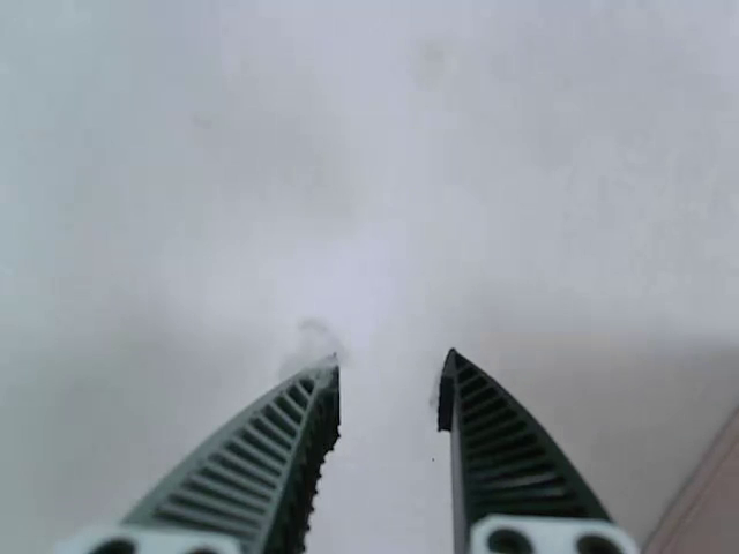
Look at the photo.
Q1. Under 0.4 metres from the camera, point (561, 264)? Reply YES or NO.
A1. YES

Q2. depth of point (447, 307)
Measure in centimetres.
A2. About 18.6 centimetres from the camera.

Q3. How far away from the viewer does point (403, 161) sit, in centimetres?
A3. About 18.6 centimetres from the camera.

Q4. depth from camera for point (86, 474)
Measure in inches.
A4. I'd say 7.6 inches.

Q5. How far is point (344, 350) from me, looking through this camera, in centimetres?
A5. 18.8 centimetres or so.

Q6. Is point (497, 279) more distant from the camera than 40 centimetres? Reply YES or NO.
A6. NO

